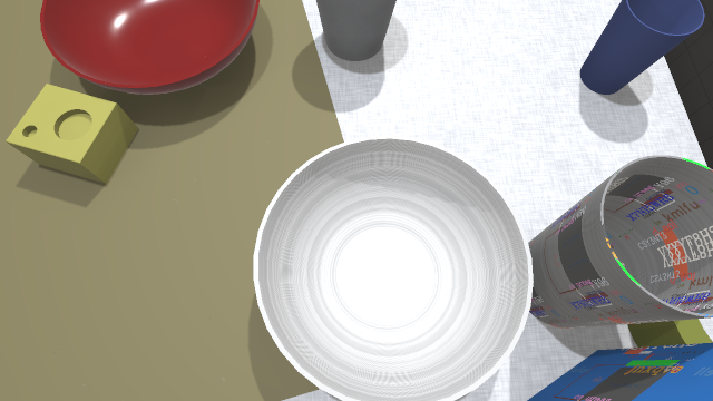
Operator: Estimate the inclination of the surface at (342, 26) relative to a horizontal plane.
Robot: 82 deg
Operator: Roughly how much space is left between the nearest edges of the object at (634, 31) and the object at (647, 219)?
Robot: 14.7 cm
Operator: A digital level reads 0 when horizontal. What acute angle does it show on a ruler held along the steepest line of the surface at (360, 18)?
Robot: 82 deg
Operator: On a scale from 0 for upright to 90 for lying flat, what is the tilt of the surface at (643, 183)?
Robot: 2 deg
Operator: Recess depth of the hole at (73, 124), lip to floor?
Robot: 0.6 cm
